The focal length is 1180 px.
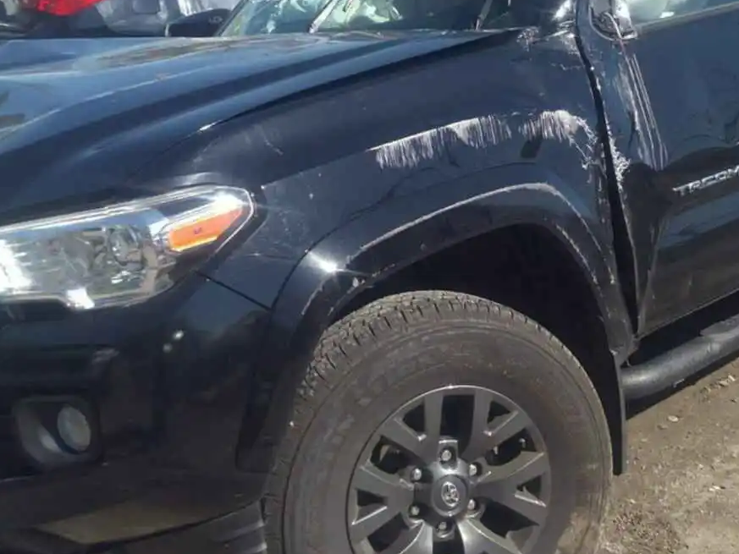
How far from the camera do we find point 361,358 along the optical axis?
246cm

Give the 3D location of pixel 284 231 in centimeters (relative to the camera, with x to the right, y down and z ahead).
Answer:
(-17, -9, 238)

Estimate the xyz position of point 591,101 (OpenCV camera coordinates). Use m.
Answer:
(0.57, -0.45, 2.95)

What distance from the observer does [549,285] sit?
2957 millimetres

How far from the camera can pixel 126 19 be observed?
871 centimetres

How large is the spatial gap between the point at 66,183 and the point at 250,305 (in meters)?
0.47

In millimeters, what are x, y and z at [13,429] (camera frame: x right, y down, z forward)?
(-677, 287, 2337)

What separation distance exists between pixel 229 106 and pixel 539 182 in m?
0.74

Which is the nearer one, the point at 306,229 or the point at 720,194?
the point at 306,229

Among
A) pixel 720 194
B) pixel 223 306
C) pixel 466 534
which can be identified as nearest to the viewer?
pixel 223 306

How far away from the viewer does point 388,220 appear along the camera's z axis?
98.2 inches

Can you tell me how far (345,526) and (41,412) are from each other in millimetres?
668

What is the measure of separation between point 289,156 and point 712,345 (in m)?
1.54

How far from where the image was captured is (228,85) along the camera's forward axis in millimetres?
2768

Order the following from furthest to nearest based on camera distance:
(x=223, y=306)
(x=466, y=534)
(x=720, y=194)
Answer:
(x=720, y=194)
(x=466, y=534)
(x=223, y=306)

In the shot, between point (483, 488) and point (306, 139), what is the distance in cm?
90

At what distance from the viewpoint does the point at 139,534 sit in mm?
2411

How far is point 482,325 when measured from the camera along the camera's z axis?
263 cm

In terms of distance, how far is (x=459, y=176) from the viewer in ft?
8.63

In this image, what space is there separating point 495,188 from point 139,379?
907 mm

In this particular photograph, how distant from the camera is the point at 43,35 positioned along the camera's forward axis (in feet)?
27.7

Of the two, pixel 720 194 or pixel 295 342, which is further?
pixel 720 194

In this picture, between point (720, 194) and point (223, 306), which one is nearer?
point (223, 306)
